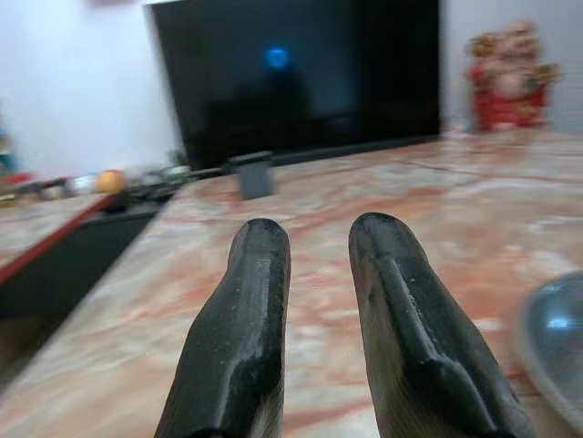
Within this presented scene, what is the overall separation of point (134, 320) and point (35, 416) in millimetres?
109

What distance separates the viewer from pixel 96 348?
0.326m

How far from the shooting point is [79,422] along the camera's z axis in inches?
9.86

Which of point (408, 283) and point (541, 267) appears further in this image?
point (541, 267)

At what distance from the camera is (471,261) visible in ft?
1.189

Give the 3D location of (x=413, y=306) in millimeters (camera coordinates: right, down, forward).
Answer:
(20, 15, 64)

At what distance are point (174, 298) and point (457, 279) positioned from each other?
280 mm

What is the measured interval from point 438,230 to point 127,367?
0.353 meters

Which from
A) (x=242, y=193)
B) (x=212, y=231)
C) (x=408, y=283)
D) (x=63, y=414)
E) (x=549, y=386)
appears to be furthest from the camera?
(x=242, y=193)

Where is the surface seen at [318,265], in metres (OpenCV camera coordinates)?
(0.025, 0.051, 0.402)

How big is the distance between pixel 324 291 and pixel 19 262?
1.769ft

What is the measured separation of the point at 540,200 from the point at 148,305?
1.618ft

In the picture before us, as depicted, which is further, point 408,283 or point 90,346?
point 90,346

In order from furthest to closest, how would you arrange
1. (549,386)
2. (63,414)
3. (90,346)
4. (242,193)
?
1. (242,193)
2. (90,346)
3. (63,414)
4. (549,386)

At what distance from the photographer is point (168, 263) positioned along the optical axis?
0.473m

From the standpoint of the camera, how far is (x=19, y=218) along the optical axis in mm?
832

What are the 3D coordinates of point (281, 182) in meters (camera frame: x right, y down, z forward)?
(-0.027, -0.073, 0.761)

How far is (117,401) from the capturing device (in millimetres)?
262

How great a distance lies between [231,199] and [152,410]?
1.619 ft

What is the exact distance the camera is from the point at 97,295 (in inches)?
16.63

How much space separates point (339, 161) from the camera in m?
0.856

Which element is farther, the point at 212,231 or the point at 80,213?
the point at 80,213

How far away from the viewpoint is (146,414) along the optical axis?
0.810ft
